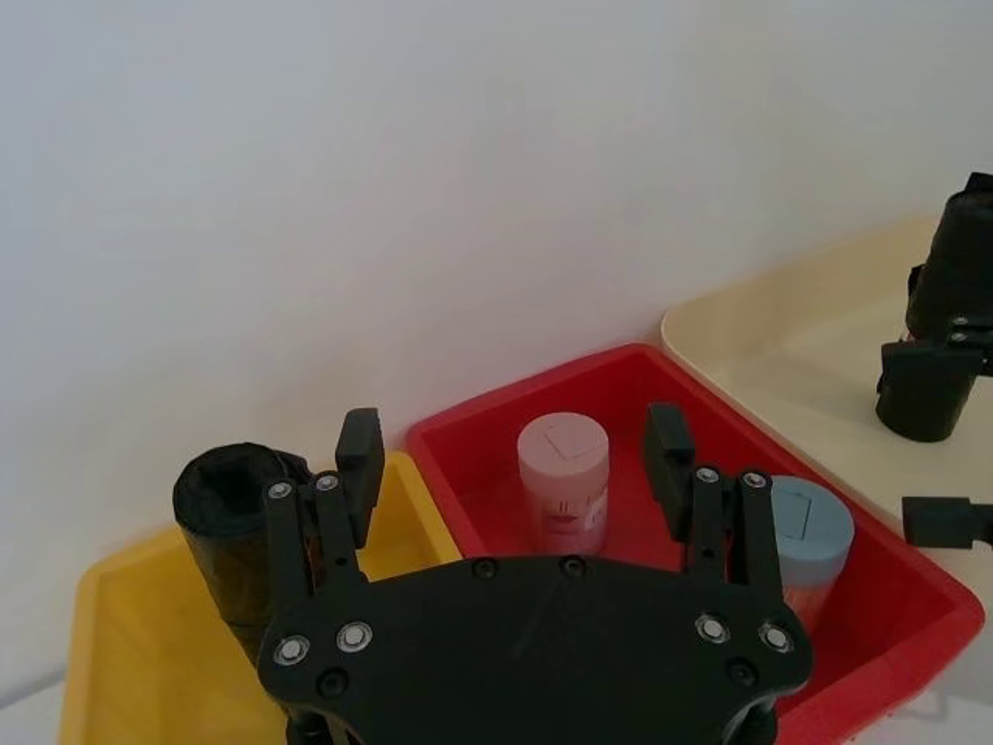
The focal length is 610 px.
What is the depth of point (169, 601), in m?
0.338
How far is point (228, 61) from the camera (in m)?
0.244
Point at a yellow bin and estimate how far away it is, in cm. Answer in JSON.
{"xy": [160, 674], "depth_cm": 32.9}
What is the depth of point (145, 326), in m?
0.274
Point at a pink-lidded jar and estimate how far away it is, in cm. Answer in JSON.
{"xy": [563, 449], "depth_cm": 33.5}
